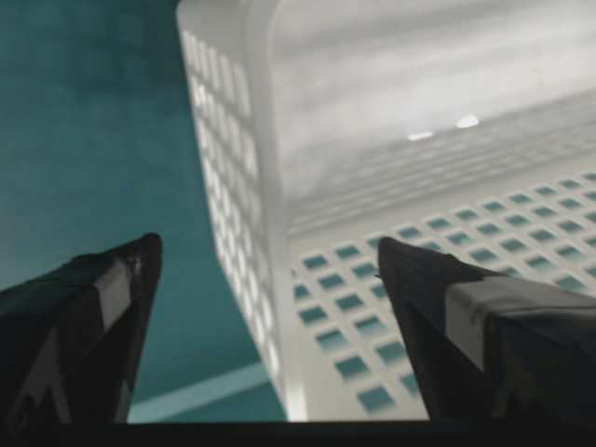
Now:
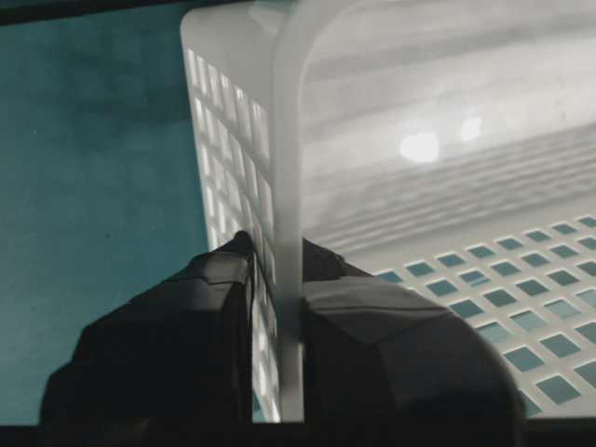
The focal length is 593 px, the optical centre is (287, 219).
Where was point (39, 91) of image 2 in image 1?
[59, 59]
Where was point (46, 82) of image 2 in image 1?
[65, 51]
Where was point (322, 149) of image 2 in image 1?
[317, 117]
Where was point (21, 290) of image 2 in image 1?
[42, 242]
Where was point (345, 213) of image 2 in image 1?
[339, 178]
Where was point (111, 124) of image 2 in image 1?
[123, 91]
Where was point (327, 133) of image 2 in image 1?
[321, 102]
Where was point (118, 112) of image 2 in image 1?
[130, 80]
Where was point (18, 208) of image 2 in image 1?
[39, 166]
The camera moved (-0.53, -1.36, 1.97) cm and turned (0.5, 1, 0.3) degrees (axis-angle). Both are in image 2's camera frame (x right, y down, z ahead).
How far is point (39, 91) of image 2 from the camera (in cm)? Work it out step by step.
Match in image 1: (59, 59)
Lens distortion: small
Without the rotation = (59, 59) rotated by (-0.5, -1, -0.3) degrees = (47, 65)
Shift in y = 65 - 91 = -26 px
Pixels from centre = 65 - 219 = -154 px
Depth = (focal length * move down - pixels from centre * move ahead) / shift = (593 * (-1.36) - (-154) * 1.97) / (-26) = (-806.48 - (-303.38)) / (-26) = -503.1 / (-26) = 19.4 cm
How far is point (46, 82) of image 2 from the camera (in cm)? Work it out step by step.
Match in image 1: (65, 51)
Lens distortion: small
Without the rotation = (65, 51) rotated by (-0.5, -1, -0.3) degrees = (53, 57)
Shift in y = 57 - 82 = -25 px
Pixels from centre = 57 - 219 = -162 px
Depth = (focal length * move down - pixels from centre * move ahead) / shift = (593 * (-1.36) - (-162) * 1.97) / (-25) = (-806.48 - (-319.14)) / (-25) = -487.34 / (-25) = 19.5 cm
